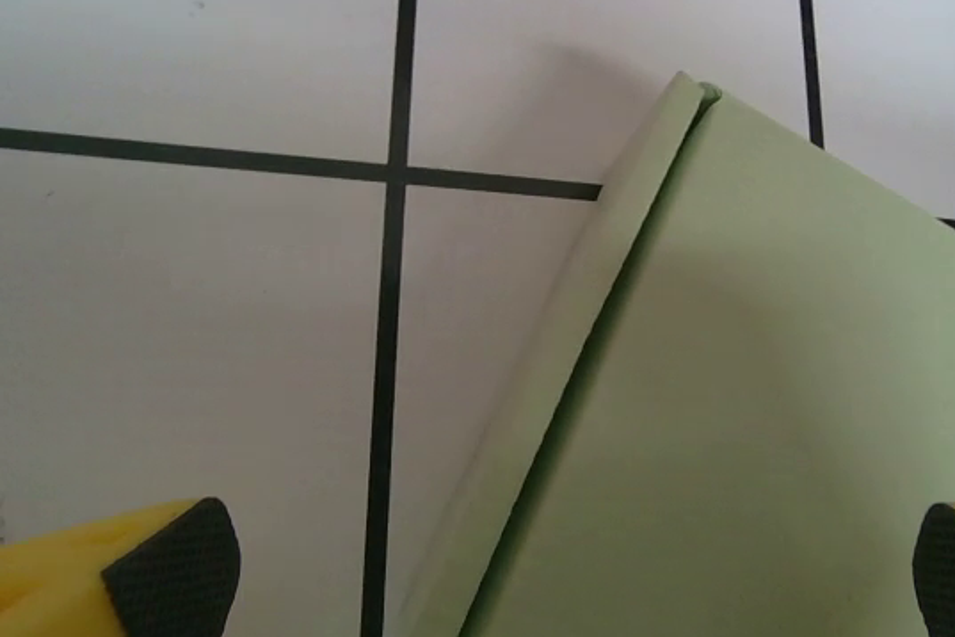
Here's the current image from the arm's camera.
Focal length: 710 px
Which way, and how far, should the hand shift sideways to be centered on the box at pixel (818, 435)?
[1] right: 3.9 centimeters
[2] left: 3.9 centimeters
1
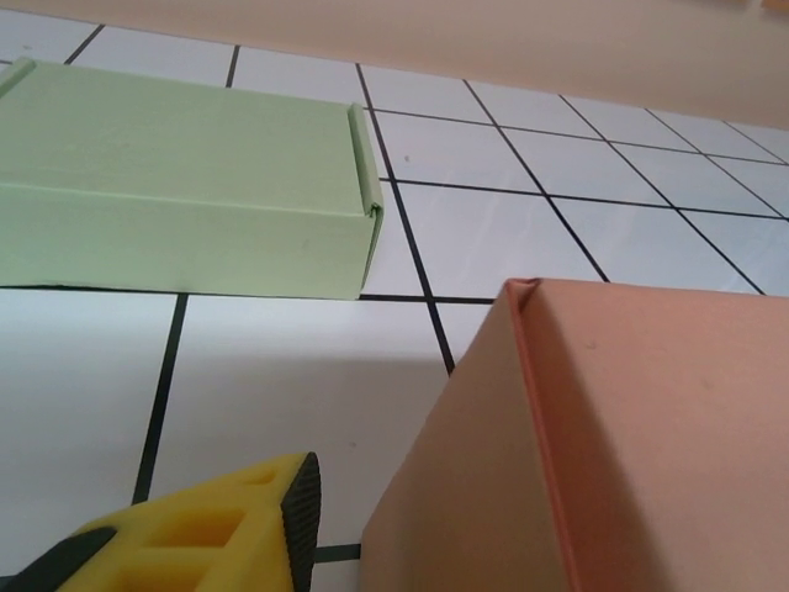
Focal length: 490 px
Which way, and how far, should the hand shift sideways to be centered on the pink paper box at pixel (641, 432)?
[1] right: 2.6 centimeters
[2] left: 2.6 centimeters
1
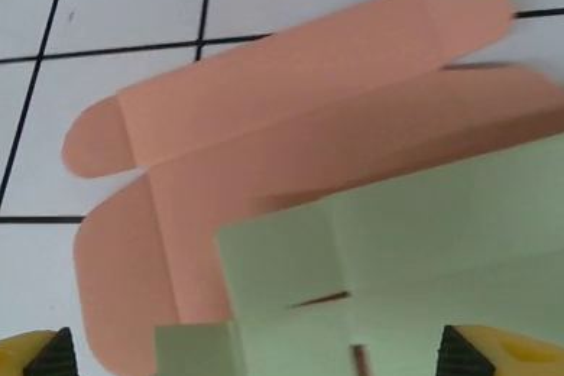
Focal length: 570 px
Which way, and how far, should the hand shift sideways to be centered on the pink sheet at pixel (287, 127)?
right: 1.8 centimeters
